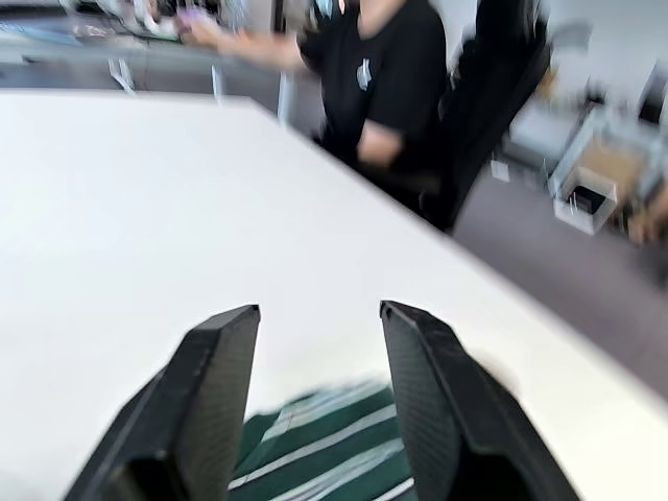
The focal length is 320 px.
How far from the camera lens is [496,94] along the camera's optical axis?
796mm

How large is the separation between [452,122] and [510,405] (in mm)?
922

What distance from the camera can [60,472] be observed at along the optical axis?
0.485 ft

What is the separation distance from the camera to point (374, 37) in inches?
31.44

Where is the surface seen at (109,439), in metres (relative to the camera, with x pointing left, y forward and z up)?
(0.040, 0.056, -0.030)

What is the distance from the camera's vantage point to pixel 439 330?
73mm

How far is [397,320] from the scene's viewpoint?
90 mm

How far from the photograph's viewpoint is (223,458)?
0.07 m

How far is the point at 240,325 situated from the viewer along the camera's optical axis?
0.273ft

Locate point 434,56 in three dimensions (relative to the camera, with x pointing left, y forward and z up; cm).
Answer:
(-25.2, 77.6, 52.8)

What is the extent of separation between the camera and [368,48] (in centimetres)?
80.4

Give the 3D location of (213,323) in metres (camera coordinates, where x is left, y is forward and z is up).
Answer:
(0.029, 0.077, -0.012)

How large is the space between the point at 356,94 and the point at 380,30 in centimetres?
15.5

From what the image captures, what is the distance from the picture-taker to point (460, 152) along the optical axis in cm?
83.0
